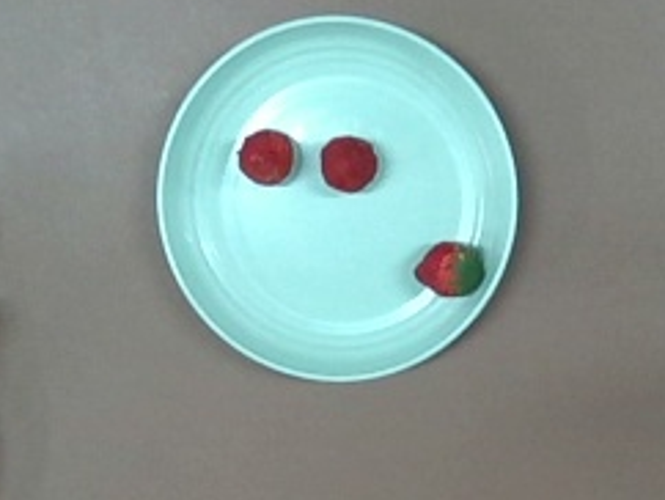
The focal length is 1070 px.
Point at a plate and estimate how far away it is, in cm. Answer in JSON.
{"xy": [320, 289], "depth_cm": 61.8}
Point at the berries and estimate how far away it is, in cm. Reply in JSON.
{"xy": [267, 157], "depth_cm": 58.4}
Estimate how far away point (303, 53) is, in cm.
58.2
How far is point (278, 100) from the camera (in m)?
0.595
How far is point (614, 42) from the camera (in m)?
0.586
